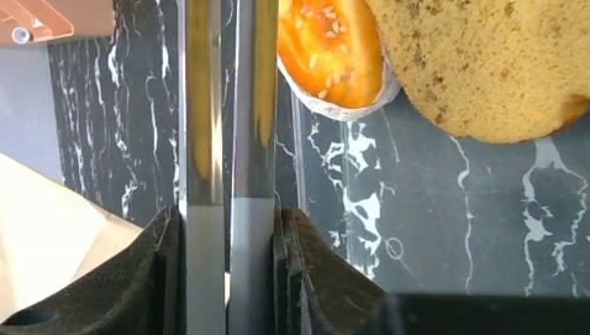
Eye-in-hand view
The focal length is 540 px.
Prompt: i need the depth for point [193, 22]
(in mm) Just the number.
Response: 127

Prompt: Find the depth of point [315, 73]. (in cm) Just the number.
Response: 23.0

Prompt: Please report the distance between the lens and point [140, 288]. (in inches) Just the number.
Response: 3.3

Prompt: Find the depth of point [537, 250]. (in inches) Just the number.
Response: 8.4

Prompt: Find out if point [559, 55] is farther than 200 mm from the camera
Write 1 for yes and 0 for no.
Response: 0

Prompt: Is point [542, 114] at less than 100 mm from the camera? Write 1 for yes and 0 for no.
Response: 0

